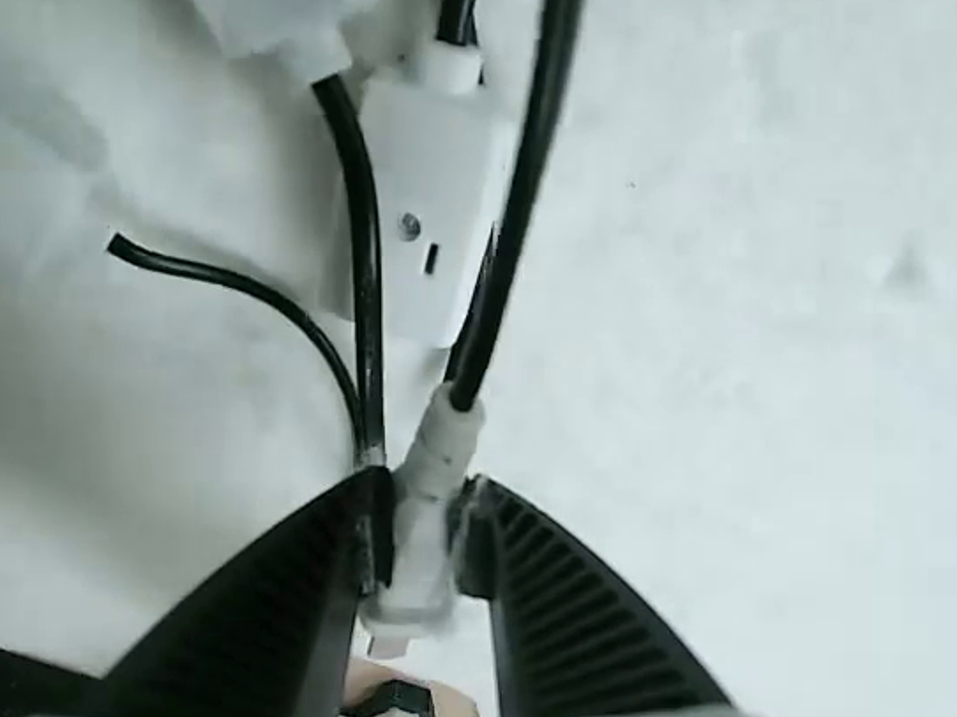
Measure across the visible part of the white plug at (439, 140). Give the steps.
Physical size ≈ 5.2 cm
Endpoints: (428, 41), (461, 323)
Size in the image = sqrt((461 - 428)^2 + (323 - 41)^2) = 284 px
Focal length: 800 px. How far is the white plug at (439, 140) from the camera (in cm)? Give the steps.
Distance = focal length * physical size / size in the image = 800 * 5.2 / 284 = 14.6 cm
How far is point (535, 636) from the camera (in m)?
0.098
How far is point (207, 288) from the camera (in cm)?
18.2
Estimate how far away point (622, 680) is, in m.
0.088
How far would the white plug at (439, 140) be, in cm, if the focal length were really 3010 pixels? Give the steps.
Distance = focal length * physical size / size in the image = 3010 * 5.2 / 284 = 55.1 cm
